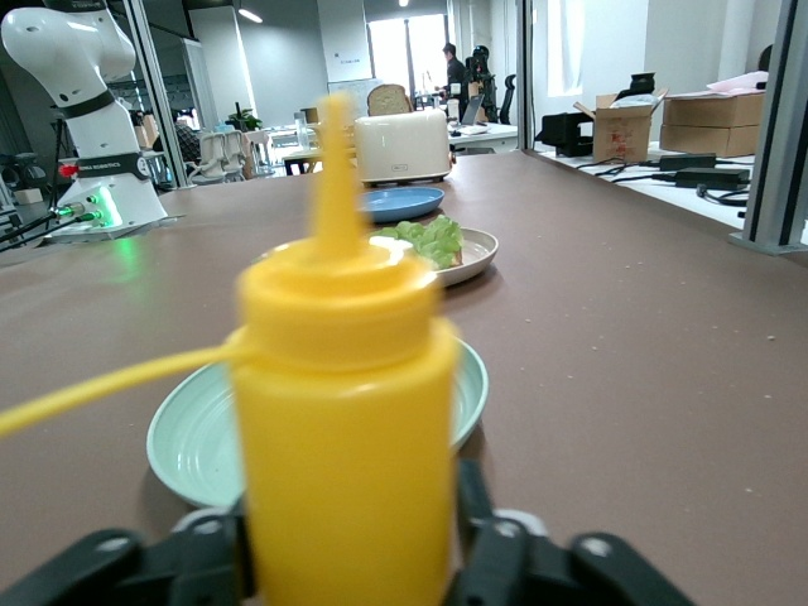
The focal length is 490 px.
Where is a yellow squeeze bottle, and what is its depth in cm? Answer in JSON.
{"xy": [344, 381], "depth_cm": 9.0}
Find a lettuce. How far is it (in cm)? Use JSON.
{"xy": [438, 240], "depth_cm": 54.6}
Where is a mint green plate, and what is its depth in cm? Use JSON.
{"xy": [192, 442], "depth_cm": 28.0}
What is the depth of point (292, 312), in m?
0.088
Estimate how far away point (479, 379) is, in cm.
29.4
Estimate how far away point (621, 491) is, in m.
0.231
